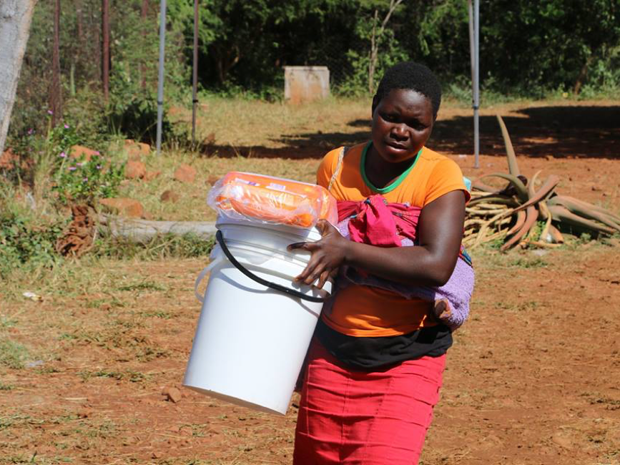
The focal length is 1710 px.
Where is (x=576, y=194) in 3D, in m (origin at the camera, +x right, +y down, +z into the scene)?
(2.75, -0.39, 17.65)

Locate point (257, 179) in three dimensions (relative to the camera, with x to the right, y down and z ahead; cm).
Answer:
(-12, -12, 399)

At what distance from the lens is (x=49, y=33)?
1658cm

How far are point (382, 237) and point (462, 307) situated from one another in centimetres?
40

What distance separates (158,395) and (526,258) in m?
5.91

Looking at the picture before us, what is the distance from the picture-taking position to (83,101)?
19.0m

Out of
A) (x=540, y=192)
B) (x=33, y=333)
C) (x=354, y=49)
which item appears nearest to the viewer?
(x=33, y=333)

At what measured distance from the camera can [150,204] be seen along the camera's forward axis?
15.6 meters

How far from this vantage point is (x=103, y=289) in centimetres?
1150

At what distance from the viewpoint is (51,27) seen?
657 inches

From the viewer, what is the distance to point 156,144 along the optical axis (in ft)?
71.4

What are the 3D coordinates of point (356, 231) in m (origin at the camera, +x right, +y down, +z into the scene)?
(0.11, 0.00, 4.14)

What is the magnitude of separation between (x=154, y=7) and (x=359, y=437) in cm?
2396

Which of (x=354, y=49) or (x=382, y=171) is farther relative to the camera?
(x=354, y=49)

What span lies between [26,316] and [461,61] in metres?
34.1

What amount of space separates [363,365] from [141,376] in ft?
15.5

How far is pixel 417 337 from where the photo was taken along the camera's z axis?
14.2ft

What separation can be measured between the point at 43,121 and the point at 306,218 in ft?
40.0

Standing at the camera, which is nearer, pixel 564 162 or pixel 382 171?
pixel 382 171

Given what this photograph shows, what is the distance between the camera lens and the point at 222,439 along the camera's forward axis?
744 centimetres

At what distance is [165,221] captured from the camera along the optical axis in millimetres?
13734

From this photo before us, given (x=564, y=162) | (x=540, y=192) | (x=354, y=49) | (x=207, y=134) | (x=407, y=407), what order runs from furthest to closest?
(x=354, y=49) → (x=207, y=134) → (x=564, y=162) → (x=540, y=192) → (x=407, y=407)
